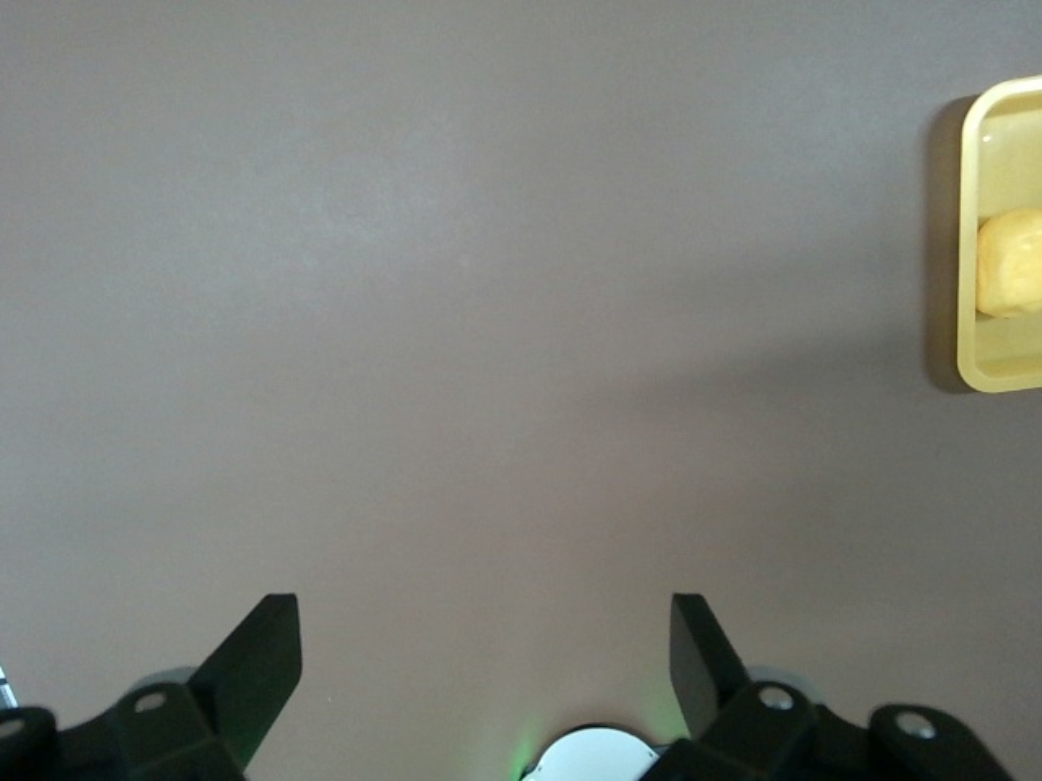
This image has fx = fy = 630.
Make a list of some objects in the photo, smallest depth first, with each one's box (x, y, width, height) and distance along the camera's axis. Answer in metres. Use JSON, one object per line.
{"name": "yellow bread roll", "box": [977, 208, 65, 109], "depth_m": 0.522}
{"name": "yellow plastic tray", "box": [957, 76, 85, 316], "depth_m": 0.538}

